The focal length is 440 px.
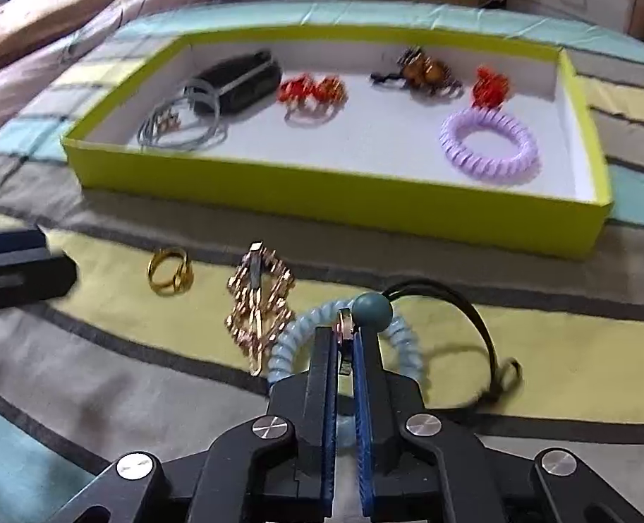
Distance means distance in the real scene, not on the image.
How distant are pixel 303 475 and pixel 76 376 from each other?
0.130 metres

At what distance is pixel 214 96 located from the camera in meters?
0.242

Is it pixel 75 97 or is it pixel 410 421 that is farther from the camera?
pixel 75 97

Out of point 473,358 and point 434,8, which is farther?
point 434,8

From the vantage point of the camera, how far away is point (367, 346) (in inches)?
4.41

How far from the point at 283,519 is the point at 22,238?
0.175 m

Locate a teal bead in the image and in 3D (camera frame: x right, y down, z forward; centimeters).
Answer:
(370,311), at (1.5, 1.6, 13.5)

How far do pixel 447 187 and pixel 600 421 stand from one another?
0.104 metres

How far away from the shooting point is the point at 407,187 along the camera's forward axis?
0.160 meters

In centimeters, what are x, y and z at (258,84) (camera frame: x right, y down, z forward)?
(-4.1, -11.1, 25.7)

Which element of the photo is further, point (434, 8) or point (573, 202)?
point (434, 8)

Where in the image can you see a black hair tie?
(475, 324)

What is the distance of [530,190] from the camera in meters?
0.191

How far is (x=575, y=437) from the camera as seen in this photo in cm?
12.2

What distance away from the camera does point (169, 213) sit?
210 mm

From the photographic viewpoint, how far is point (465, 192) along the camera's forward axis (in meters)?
0.153

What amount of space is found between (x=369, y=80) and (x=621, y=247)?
0.184 metres

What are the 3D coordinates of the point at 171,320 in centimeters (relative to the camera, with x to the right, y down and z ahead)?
(-6.2, 2.5, 17.1)

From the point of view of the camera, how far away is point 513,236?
0.164 m

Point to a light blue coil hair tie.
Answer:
(288, 345)
